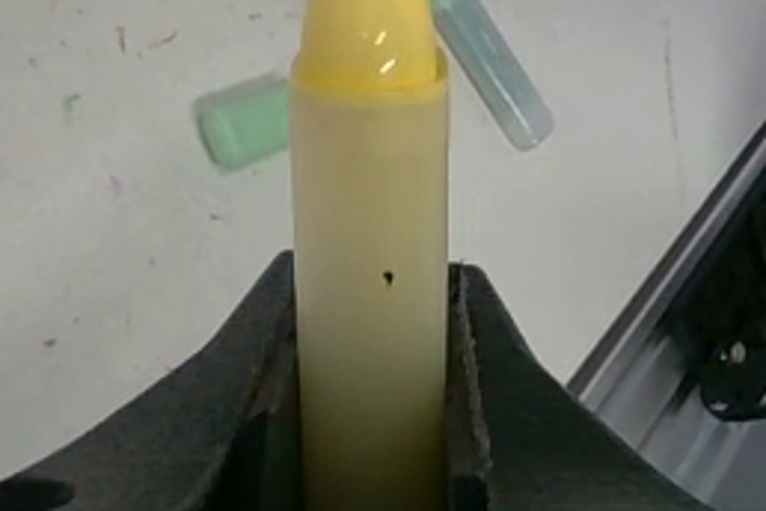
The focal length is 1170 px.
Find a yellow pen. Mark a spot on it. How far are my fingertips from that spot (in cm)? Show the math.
Where the fingertips would meet: at (391, 285), depth ≈ 14.9 cm
Yellow pen: at (366, 78), depth ≈ 9.8 cm
Forward = object depth − fingertip depth = 9.8 − 14.9 = -5.1 cm
Right of the fingertips ≈ 0.0 cm
Down from the fingertips ≈ -2.3 cm
Distance = √(forward² + right² + down²) = √((-5.1)² + 0.0² + (-2.3)²) = 5.6 cm
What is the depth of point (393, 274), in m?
0.103
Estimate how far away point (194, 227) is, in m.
0.405
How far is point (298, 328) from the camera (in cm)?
11.4
